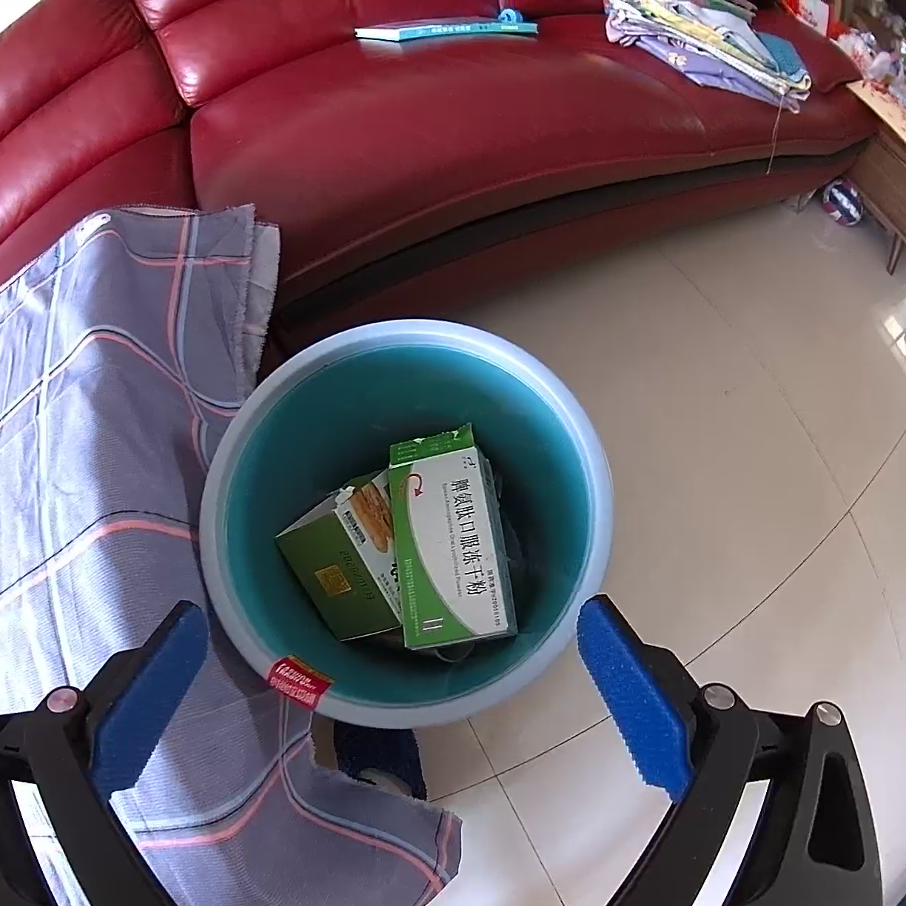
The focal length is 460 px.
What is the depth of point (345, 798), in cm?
27.2
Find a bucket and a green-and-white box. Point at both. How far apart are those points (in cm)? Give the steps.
Bucket: at (323, 423), depth ≈ 33.0 cm
Green-and-white box: at (451, 556), depth ≈ 31.2 cm
Offset across the image ≈ 13.1 cm
Depth offset = 33.0 - 31.2 = 1.8 cm
Straight-line distance = √(offset across the image² + depth offset²) = √(13.1² + 1.8²) = 13.2 cm
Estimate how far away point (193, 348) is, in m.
0.397
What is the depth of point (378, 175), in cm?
40.6
